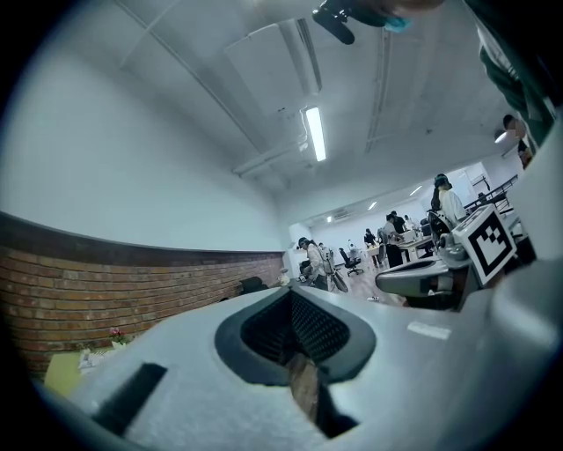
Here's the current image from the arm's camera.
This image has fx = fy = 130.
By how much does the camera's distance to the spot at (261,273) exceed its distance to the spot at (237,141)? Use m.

About 0.36 m.

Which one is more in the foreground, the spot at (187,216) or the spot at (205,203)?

The spot at (187,216).

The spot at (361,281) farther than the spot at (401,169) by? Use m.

About 0.65 m.

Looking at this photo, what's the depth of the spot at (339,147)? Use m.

About 2.79 m.

